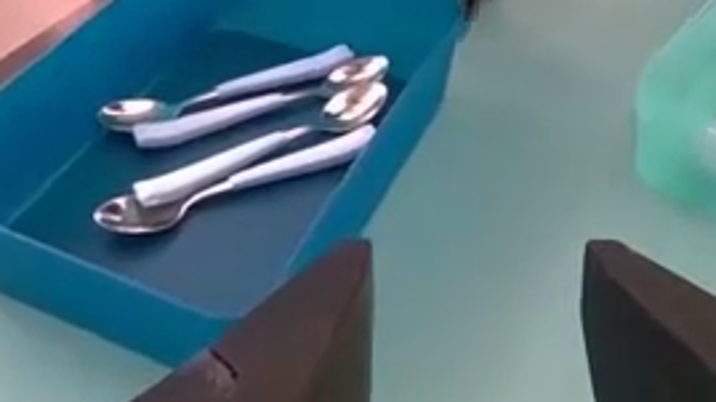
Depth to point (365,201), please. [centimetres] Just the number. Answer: 43.5
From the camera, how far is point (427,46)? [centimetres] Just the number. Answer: 51.6
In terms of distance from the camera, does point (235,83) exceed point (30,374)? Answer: yes
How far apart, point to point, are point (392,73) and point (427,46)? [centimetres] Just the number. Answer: 3.4
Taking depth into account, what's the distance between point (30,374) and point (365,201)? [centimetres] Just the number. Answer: 17.3
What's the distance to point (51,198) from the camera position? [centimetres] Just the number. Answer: 47.5
